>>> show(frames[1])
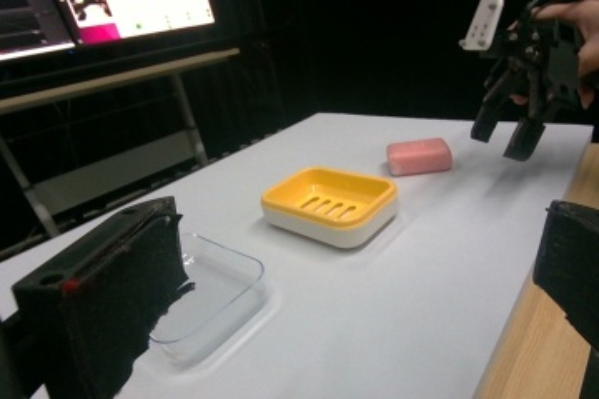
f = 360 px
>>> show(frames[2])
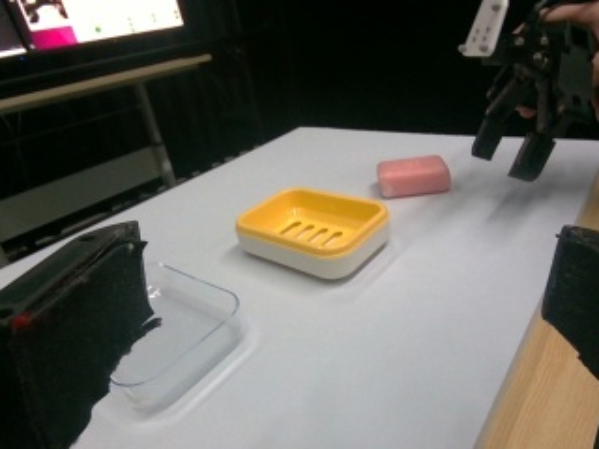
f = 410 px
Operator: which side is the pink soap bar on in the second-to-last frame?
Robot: right
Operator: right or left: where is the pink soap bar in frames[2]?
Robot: right
